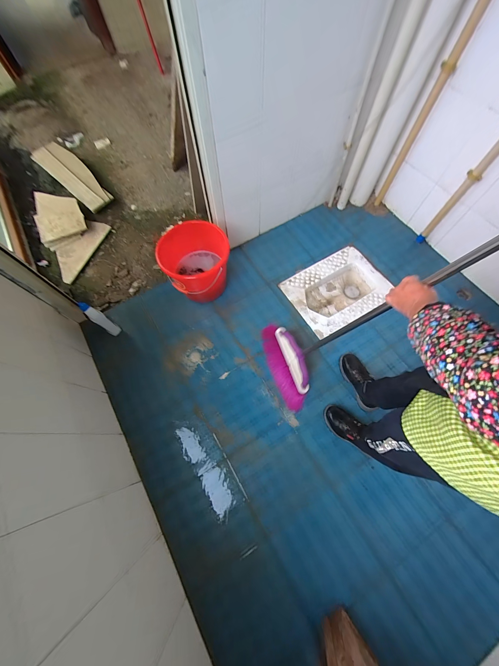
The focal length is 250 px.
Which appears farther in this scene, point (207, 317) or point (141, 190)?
point (141, 190)

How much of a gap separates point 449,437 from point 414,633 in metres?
0.820

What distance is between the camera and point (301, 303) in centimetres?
120.8

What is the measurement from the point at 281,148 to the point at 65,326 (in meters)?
1.220

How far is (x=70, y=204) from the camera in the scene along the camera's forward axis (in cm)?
139.8

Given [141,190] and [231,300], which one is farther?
[141,190]

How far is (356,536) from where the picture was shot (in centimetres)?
86.0

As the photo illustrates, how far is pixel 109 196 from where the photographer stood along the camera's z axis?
145.5 cm

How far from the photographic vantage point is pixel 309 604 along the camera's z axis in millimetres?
799

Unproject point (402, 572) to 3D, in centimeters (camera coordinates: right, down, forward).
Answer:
(51.1, 79.9, 82.2)

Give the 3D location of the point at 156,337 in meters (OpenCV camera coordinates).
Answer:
(-0.440, 0.024, 1.166)

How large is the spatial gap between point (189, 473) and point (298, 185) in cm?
145.2

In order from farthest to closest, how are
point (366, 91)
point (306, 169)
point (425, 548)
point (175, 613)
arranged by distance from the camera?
point (306, 169) → point (366, 91) → point (425, 548) → point (175, 613)

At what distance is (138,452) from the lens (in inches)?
38.75

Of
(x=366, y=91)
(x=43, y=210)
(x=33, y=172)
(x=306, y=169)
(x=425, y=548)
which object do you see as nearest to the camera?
(x=425, y=548)

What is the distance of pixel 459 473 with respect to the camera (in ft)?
1.386

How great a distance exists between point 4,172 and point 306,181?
1.841 meters

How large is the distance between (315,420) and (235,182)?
1.118 metres

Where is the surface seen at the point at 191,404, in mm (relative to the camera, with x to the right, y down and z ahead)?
(-247, 305, 1051)

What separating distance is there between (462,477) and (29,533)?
82.5cm

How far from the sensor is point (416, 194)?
1.257 m

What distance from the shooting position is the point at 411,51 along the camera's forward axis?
88.4 cm

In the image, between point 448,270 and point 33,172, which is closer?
point 448,270
